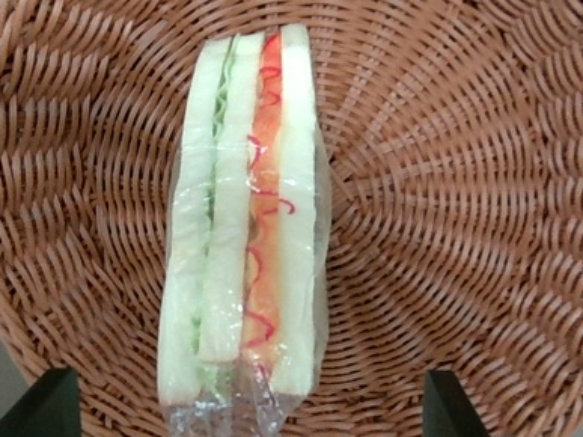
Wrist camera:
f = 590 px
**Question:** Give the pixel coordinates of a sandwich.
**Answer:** x=243, y=229

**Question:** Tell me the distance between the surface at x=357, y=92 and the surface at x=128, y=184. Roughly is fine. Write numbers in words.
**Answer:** Five inches.

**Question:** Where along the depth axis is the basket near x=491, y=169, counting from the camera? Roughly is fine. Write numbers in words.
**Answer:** Ten inches.

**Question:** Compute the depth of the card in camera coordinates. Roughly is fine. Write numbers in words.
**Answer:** Card not found.

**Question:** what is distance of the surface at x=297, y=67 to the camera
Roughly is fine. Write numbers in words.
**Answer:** Nine inches.

